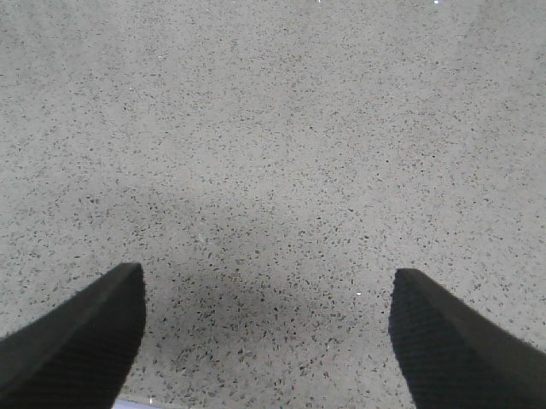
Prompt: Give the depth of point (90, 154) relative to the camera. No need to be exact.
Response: approx. 33 centimetres

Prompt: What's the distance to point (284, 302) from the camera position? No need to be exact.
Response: approx. 27 centimetres

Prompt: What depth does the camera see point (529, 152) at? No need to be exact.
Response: approx. 36 centimetres

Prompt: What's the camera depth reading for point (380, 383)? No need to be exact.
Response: approx. 25 centimetres

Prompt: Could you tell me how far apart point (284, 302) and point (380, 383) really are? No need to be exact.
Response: approx. 7 centimetres

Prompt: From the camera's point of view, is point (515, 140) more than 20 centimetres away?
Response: yes

